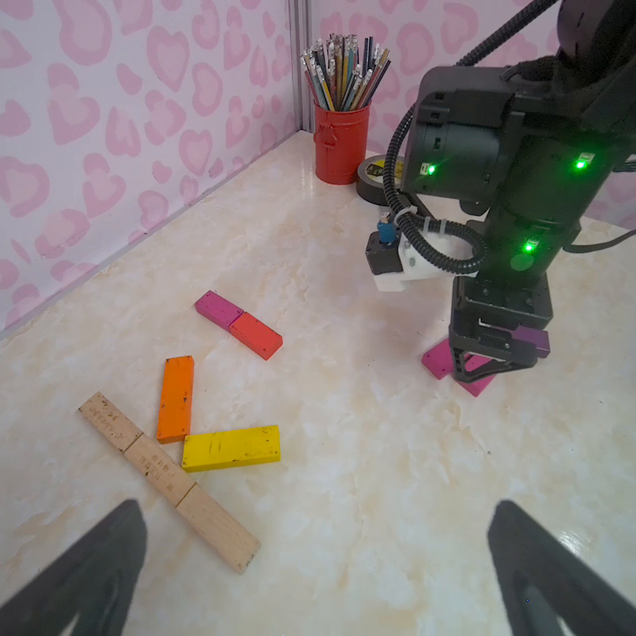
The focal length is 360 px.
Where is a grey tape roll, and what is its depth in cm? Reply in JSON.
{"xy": [371, 168], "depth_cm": 60.6}
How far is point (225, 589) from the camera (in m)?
0.283
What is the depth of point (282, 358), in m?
0.415
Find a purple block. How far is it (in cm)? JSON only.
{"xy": [212, 306], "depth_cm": 45.0}
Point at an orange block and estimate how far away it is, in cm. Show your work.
Pixel: (177, 382)
Edge pixels: (172, 441), (178, 357)
Span in pixels = √((178 - 172)² + (441 - 357)²) = 84 px
True span ≈ 8.7 cm
Depth = focal length · true span / span in pixels = 360 · 8.7 / 84 = 37.3 cm
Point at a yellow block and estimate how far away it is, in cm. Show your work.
Pixel: (248, 447)
Edge pixels: (182, 454), (279, 443)
Span in pixels = √((279 - 182)² + (454 - 443)²) = 98 px
True span ≈ 9.1 cm
Depth = focal length · true span / span in pixels = 360 · 9.1 / 98 = 33.4 cm
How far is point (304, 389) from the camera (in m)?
0.390
